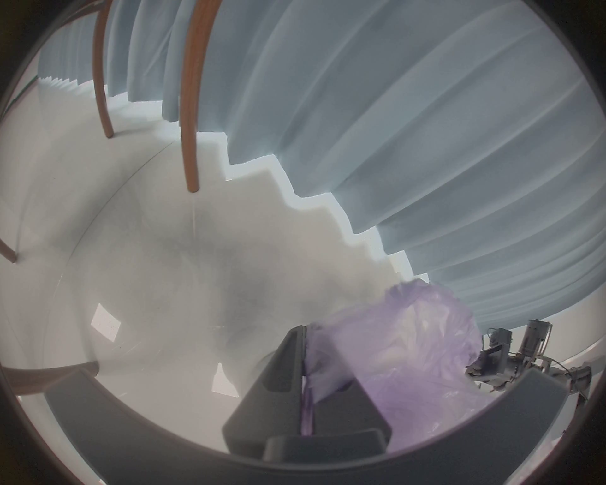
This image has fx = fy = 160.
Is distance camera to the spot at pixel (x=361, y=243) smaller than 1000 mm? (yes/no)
Yes.

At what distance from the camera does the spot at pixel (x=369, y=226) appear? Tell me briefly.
About 456 mm.

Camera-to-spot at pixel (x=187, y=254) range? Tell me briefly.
270 mm from the camera.

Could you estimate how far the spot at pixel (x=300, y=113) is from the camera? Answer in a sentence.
The spot at pixel (x=300, y=113) sits about 323 mm away.

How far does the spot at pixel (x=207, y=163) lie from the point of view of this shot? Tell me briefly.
Roughly 352 mm from the viewpoint.

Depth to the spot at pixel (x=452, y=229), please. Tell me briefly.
Approximately 354 mm.

